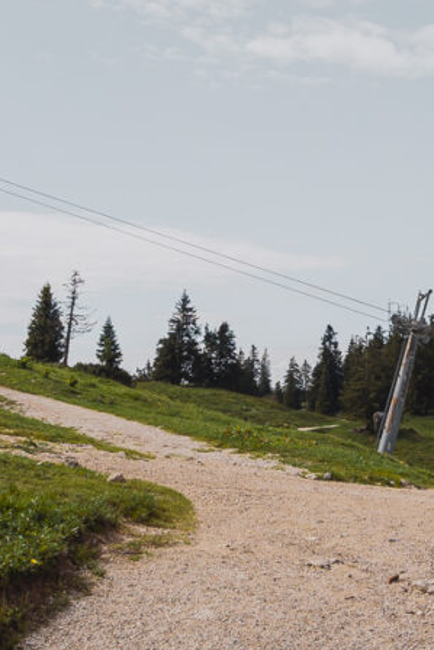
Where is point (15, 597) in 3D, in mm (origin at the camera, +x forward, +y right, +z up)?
(9204, -2231, -3063)

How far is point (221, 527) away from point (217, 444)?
1239cm

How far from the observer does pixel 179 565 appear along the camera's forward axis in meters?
11.0

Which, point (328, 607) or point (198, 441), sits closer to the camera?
point (328, 607)

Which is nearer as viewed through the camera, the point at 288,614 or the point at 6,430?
the point at 288,614

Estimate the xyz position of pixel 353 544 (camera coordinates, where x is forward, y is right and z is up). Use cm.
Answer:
(1229, 214, -346)

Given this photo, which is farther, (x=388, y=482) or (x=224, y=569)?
(x=388, y=482)

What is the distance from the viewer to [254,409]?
237ft

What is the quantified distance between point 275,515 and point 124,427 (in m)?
14.6

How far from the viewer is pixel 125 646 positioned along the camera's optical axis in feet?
27.7

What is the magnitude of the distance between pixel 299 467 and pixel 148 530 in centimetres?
994

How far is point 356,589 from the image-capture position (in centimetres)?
1003

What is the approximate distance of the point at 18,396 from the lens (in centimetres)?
3426

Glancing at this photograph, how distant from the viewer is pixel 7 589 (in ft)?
30.4

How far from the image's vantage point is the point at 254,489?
17.3 m

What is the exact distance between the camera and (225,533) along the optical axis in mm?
13009

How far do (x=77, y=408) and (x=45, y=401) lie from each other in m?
1.88

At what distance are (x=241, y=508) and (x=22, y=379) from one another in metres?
26.0

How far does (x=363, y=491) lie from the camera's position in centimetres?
1820

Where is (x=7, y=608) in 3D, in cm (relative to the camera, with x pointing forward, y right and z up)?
(882, -221, -306)

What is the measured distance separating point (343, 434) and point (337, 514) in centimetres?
6241

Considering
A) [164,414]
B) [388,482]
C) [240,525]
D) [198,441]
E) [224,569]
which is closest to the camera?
[224,569]

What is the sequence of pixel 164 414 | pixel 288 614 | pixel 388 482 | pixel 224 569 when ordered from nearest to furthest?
pixel 288 614 → pixel 224 569 → pixel 388 482 → pixel 164 414
